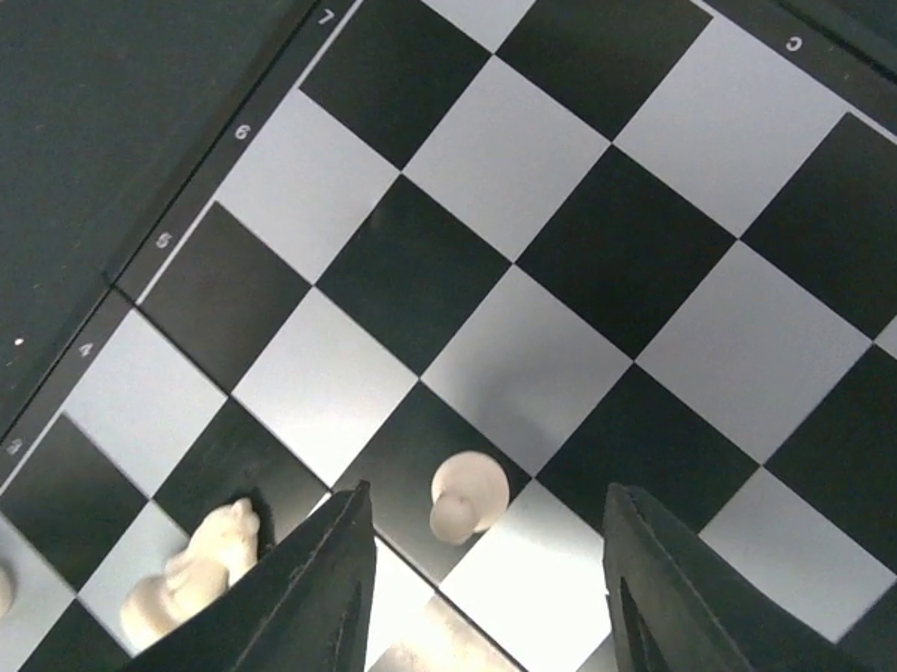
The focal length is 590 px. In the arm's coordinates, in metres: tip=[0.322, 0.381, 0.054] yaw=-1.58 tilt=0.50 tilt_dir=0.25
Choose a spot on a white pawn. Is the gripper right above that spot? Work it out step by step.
White pawn: at (469, 486)
Going straight down, the gripper lands at: (499, 491)
Error right in the picture ≈ -0.006 m
Error up in the picture ≈ 0.001 m
Picture right, in the arm's axes = (cos(yaw), sin(yaw)) = (cos(-1.58), sin(-1.58)) = (-0.009, -1.000)
Picture up, in the arm's axes = (-sin(yaw), cos(yaw)) = (1.000, -0.009)
Move = error right * picture right + error up * picture up = -0.006 * (-0.009, -1.000) + 0.001 * (1.000, -0.009) = (0.001, 0.006) m
Target = tip + move = (0.322, 0.381) + (0.001, 0.006) = (0.323, 0.387) m
Distance to move = sqrt(0.001^2 + 0.006^2) = 0.006 m
Lined up (within 0.02 m)? 0.006 < 0.02, so yes
